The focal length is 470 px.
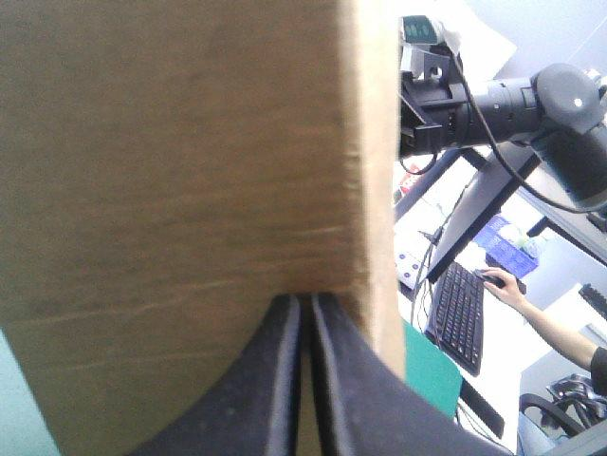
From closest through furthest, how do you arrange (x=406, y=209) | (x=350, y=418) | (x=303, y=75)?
(x=350, y=418) < (x=303, y=75) < (x=406, y=209)

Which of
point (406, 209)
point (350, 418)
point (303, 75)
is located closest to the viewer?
point (350, 418)

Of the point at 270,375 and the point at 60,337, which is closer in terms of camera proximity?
the point at 270,375

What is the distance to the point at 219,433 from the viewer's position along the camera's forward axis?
0.063 m

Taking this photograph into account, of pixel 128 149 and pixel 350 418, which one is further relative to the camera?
pixel 128 149

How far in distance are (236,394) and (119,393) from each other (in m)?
0.071

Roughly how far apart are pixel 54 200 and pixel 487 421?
83.4 centimetres

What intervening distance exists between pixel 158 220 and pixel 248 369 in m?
0.044

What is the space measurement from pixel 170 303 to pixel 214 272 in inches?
0.58

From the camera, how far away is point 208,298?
117 millimetres

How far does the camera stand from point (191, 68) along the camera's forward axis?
0.319 ft

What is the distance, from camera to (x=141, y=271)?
115mm

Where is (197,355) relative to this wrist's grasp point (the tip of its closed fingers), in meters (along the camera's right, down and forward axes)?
(-0.028, 0.008, 0.003)

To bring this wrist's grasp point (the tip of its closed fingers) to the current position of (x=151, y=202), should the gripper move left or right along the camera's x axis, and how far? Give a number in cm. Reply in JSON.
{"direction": "left", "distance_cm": 3.6}

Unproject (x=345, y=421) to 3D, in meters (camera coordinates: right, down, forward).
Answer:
(0.006, 0.030, 0.065)

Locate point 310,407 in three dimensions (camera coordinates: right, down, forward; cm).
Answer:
(0.3, 5.0, 11.6)

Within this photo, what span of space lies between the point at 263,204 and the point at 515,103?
44.0 centimetres

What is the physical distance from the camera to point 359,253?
0.365 feet

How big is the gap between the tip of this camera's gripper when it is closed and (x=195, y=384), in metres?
0.034

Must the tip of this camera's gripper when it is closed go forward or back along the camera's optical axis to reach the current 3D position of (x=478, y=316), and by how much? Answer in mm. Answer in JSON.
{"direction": "forward", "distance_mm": 914}

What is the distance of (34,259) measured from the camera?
0.115 m

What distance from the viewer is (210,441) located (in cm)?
6.1

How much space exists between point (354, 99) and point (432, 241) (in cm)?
113.7

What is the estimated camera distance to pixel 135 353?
0.124 m

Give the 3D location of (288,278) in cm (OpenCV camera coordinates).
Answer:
(-0.3, 1.8, 11.4)

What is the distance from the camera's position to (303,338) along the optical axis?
10.9cm
